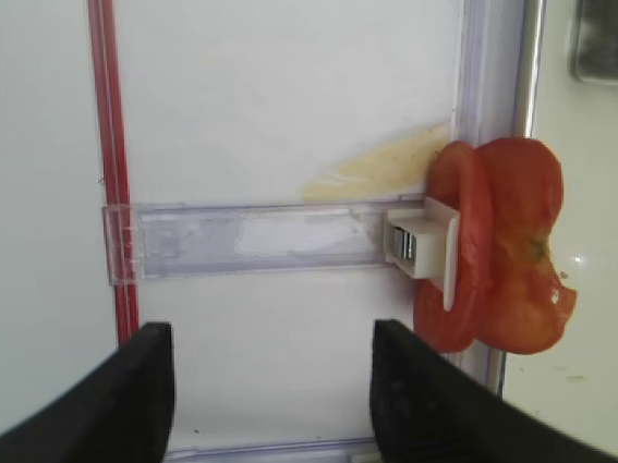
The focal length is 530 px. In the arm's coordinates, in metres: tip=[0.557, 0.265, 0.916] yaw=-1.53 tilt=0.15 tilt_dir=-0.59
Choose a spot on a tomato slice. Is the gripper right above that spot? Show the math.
Tomato slice: at (457, 182)
Going straight down, the gripper lands at: (243, 220)
Error right in the image ≈ 0.089 m
Error up in the image ≈ 0.023 m
Image right, in the arm's axes = (cos(yaw), sin(yaw)) = (cos(-1.53), sin(-1.53)) = (0.041, -0.999)
Image up, in the arm's axes = (-sin(yaw), cos(yaw)) = (0.999, 0.041)
Move = error right × image right + error up × image up = 0.089 × (0.041, -0.999) + 0.023 × (0.999, 0.041) = (0.027, -0.088) m
Target = tip + move = (0.557, 0.265) + (0.027, -0.088) = (0.584, 0.177) m
Length of the move = √(0.027² + (-0.088)²) = 0.092 m
Lined up (within 0.02 m)? 0.092 ≥ 0.02, so no
